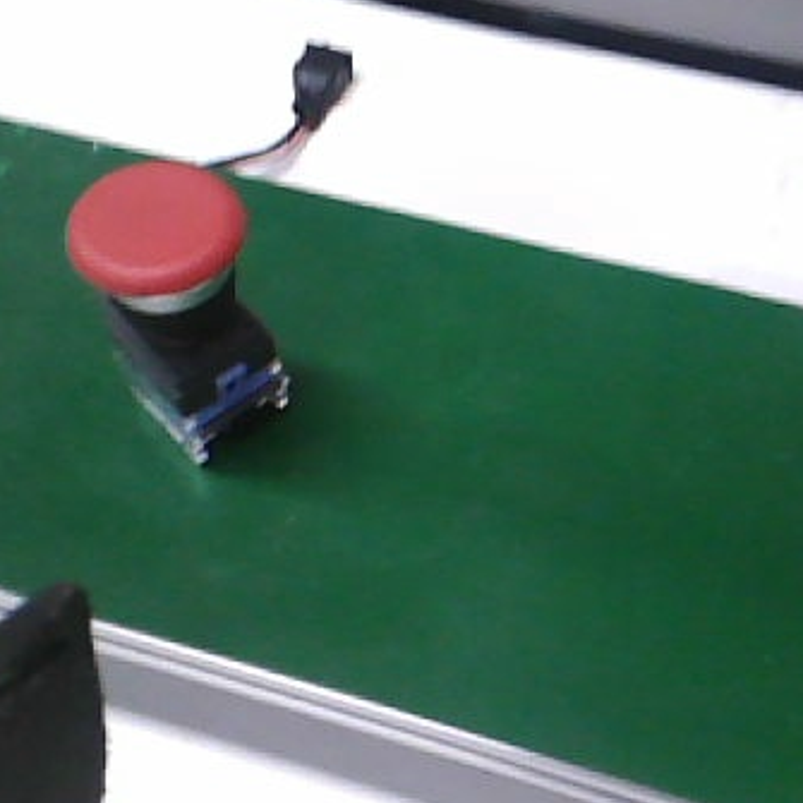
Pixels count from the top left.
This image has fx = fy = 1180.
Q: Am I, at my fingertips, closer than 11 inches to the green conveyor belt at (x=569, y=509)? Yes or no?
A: Yes.
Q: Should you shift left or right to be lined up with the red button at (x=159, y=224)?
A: Left.
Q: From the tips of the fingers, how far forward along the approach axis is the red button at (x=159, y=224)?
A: 15.3 centimeters.
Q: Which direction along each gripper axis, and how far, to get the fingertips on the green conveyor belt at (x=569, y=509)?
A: 2.1 centimeters to the right, then 7.5 centimeters down, then 16.9 centimeters forward.
